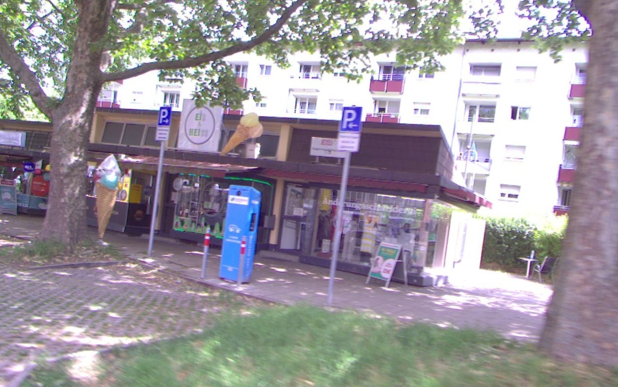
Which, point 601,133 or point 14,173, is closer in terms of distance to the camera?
point 601,133

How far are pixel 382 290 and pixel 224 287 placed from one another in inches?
136

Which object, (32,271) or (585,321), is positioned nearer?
(585,321)

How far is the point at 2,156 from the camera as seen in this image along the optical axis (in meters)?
20.1

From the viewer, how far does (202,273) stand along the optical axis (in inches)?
388

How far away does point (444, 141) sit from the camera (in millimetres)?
12869

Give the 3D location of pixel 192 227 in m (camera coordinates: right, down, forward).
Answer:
(-3.52, 1.02, 14.90)

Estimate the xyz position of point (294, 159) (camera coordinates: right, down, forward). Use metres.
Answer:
(-0.41, -0.96, 14.43)

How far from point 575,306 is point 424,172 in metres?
8.71

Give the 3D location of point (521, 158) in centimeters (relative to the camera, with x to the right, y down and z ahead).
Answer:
(1523, -244, 3391)

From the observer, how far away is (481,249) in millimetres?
17564

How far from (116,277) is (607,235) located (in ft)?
25.9

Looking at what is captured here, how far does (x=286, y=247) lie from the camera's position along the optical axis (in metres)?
15.0

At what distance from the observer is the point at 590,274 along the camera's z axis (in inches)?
165

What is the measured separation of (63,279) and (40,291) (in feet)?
3.84

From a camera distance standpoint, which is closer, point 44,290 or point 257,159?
point 44,290

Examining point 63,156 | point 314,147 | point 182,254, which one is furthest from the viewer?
point 314,147

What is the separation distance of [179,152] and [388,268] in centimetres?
879

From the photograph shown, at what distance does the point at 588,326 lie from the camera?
407 cm

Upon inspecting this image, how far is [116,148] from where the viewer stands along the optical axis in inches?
624

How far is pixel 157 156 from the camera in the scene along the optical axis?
15.1m

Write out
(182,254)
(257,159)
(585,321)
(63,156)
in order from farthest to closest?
(257,159) → (182,254) → (63,156) → (585,321)

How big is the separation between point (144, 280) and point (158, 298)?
5.14ft
